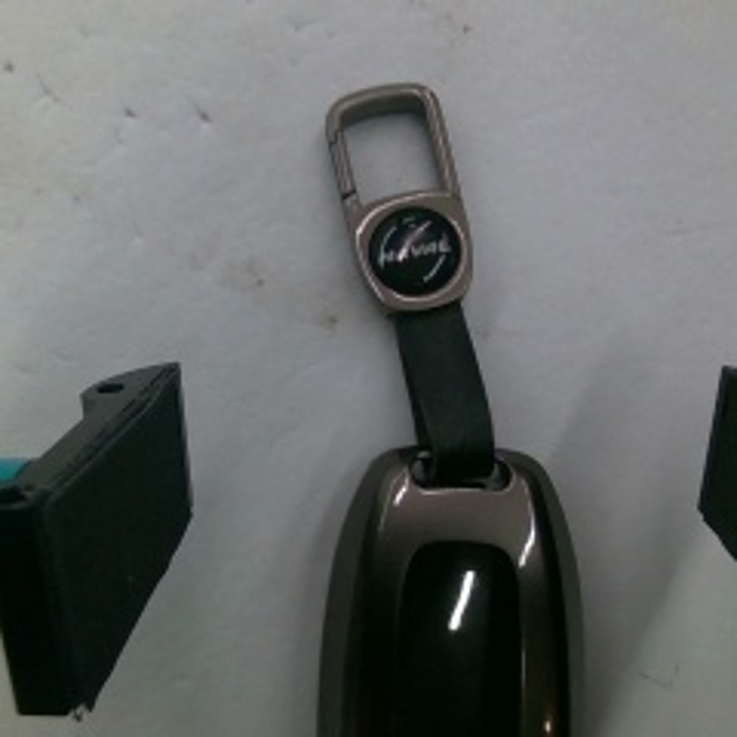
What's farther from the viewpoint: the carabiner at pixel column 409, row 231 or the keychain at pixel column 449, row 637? carabiner
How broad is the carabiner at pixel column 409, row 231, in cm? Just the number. 2.1
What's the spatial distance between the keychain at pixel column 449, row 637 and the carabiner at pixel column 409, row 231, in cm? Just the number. 6.6
